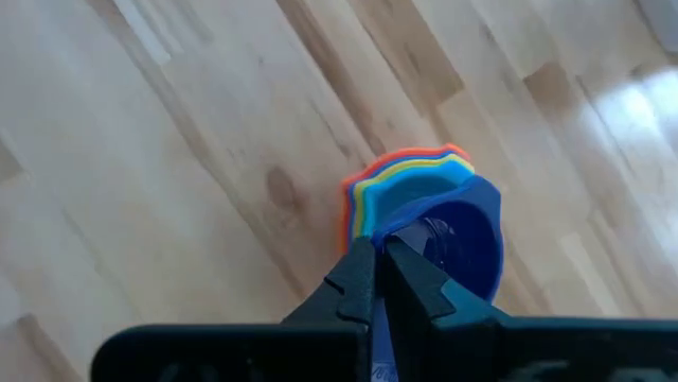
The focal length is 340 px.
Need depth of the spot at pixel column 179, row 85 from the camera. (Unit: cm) Close to 22 centimetres.
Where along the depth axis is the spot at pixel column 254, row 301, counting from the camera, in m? About 0.22 metres.
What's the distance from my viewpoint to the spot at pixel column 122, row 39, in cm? 21 centimetres or so.
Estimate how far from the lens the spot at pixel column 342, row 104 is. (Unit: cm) 24 centimetres.
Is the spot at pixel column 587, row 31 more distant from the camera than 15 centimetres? Yes
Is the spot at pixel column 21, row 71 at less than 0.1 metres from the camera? No
